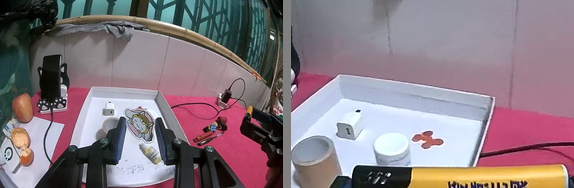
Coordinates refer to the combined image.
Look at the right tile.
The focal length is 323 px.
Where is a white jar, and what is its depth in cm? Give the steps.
Location: (392, 147)
Endpoints: (373, 148), (409, 149)
Span in pixels = sqrt((409 - 373)^2 + (149 - 148)^2) = 36 px
Physical span: about 3.6 cm
Distance from the camera = focal length * physical span / span in pixels = 323 * 3.6 / 36 = 32.3 cm
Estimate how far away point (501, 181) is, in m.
0.105
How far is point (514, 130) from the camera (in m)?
0.442
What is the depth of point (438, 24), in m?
0.462
